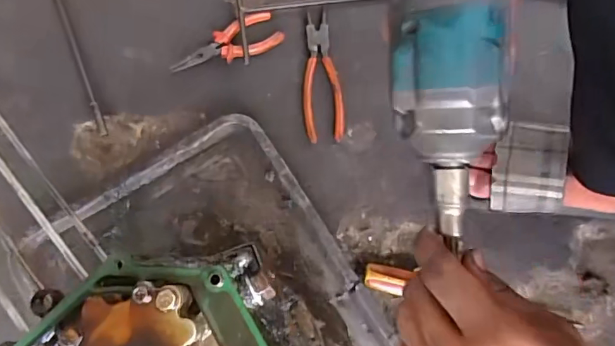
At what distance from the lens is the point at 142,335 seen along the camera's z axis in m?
0.248

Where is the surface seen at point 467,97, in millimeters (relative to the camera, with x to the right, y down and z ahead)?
(80, -38, 238)

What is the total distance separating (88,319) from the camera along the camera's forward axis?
25.1cm

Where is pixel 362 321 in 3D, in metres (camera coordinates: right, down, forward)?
(0.064, 0.173, 0.559)

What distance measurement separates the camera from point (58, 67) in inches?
24.85

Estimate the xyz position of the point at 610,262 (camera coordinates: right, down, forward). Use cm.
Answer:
(37.4, 11.0, 60.2)

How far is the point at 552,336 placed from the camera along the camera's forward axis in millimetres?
228

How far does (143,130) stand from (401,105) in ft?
1.522

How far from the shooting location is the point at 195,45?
0.643 m

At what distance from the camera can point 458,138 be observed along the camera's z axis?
0.246 m

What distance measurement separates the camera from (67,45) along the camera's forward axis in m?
0.641

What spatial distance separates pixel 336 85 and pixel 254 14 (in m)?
0.153

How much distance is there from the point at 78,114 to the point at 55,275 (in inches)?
8.61

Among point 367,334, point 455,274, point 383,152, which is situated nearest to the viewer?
point 455,274

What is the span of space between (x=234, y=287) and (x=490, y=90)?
175 mm

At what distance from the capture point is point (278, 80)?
0.647m

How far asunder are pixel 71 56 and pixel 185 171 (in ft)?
0.777

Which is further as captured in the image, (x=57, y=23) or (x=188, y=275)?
(x=57, y=23)

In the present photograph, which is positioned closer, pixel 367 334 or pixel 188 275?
pixel 188 275

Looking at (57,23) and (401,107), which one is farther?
(57,23)

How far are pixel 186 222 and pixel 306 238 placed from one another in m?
0.153

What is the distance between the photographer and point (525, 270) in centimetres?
58.4

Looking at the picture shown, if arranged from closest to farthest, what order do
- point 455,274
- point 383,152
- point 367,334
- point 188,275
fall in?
point 455,274
point 188,275
point 367,334
point 383,152
